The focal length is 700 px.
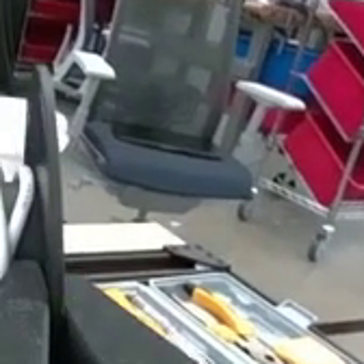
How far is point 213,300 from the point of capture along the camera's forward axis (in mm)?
792

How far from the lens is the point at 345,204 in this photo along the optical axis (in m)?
3.392

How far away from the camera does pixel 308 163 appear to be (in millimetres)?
3492

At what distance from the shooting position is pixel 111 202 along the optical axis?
2502 millimetres

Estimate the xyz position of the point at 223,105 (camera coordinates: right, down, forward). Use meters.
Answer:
(0.140, -0.288, 2.770)

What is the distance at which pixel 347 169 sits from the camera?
3.308 meters

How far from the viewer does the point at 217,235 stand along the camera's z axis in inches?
129.99

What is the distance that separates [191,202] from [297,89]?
1.425 metres

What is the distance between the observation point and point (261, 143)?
146.60 inches

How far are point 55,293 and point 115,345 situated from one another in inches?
0.65

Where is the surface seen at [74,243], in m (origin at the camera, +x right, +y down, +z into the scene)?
(-0.130, 0.075, 0.850)

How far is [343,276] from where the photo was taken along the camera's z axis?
3256mm

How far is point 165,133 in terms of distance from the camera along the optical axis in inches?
103.11

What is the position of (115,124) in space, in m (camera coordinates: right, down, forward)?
(-0.240, -0.204, 2.536)

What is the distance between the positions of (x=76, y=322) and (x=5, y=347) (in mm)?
12
